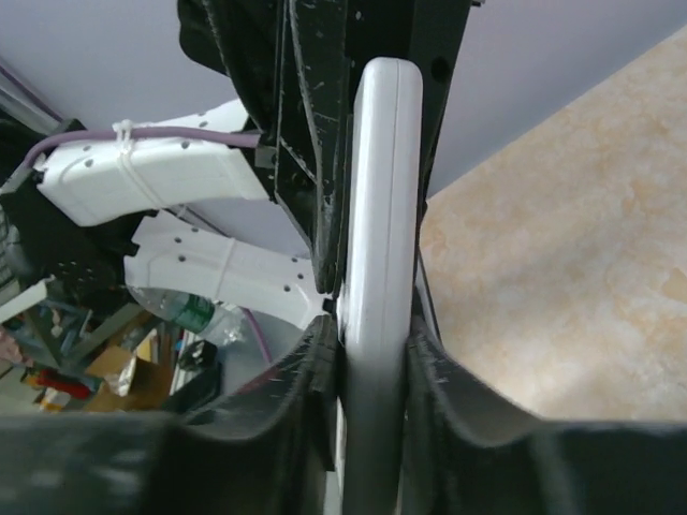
Input: Next: the surface at column 483, row 113 or the surface at column 157, row 279, which is closer to the camera? Reply in plain English.
Output: Weighing the surface at column 483, row 113 against the surface at column 157, row 279 for camera distance, the nearer is the surface at column 157, row 279.
Input: Next: the surface at column 400, row 305 or the surface at column 204, row 144, which is closer to the camera? Reply in plain English.
Output: Weighing the surface at column 400, row 305 against the surface at column 204, row 144 for camera distance, the nearer is the surface at column 400, row 305.
Input: Next: the surface at column 232, row 244 or the surface at column 612, row 332, which is closer to the camera? Reply in plain English.
Output: Weighing the surface at column 232, row 244 against the surface at column 612, row 332 for camera distance, the nearer is the surface at column 612, row 332.
Input: How far away does the surface at column 637, row 61 sit from the point where this was shot? A rough figure will do. Reply in plain English.
Output: From the viewpoint of this photo, the surface at column 637, row 61 is 56 cm away.
Input: If you measured straight from the surface at column 483, row 113 to the surface at column 637, row 61 with a ruler, what would you get? A rough figure will do. Reply in plain English.
Output: The distance separating the surface at column 483, row 113 and the surface at column 637, row 61 is roughly 21 cm.
Input: Tell me the distance between the surface at column 232, row 244 and the surface at column 612, row 332. A rough figure will do. Reply in plain English.
Output: The distance from the surface at column 232, row 244 to the surface at column 612, row 332 is 37 cm.
